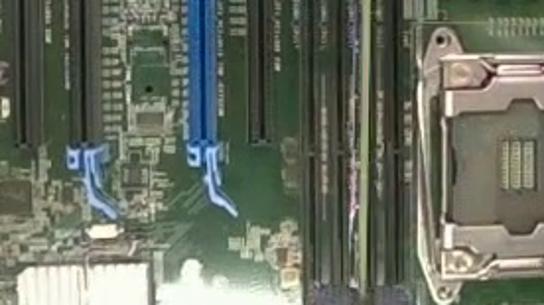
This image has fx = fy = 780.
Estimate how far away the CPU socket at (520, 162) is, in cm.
28.9
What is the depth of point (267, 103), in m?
0.277
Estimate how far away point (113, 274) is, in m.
0.272
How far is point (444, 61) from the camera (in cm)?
28.4
